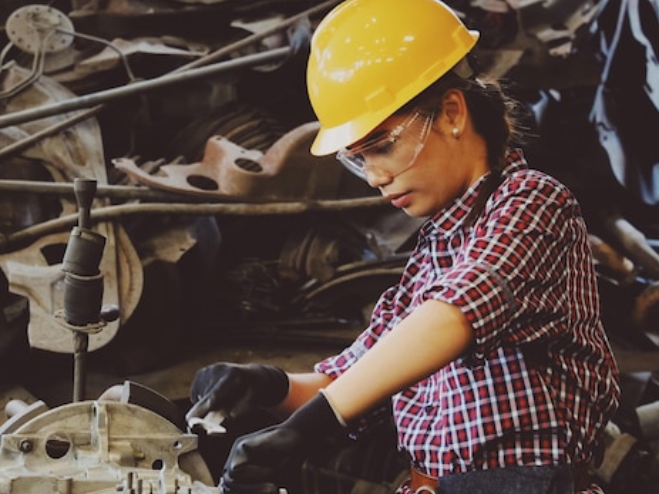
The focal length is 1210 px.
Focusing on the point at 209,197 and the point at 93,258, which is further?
the point at 209,197

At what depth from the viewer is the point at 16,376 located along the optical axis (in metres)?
4.06

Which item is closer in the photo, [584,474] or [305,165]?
[584,474]

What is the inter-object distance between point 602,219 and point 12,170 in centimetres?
241

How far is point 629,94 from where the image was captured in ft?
17.2

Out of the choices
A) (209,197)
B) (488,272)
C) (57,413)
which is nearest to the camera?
(488,272)

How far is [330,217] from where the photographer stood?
14.2 feet

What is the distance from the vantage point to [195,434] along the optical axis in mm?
2182

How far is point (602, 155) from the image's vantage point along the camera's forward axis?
5.10 m

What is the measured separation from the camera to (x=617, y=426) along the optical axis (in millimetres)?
4129

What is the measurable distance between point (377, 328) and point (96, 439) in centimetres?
55

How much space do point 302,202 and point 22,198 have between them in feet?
3.15

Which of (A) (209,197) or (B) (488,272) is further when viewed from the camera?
(A) (209,197)

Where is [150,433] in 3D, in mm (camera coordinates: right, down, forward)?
(-325, 338, 2194)

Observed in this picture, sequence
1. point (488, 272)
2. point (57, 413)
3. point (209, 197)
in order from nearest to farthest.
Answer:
point (488, 272), point (57, 413), point (209, 197)

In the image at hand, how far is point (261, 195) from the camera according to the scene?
13.6 feet

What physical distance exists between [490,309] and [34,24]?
3.01 meters

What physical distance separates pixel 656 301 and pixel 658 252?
491 mm

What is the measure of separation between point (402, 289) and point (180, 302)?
79.1 inches

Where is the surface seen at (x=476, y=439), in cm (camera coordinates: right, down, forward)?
(23, 30, 190)

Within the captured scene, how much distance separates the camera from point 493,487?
1.89 meters

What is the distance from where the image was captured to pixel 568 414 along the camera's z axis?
193 cm

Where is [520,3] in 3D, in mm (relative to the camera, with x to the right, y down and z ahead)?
(790, -1007, 5025)
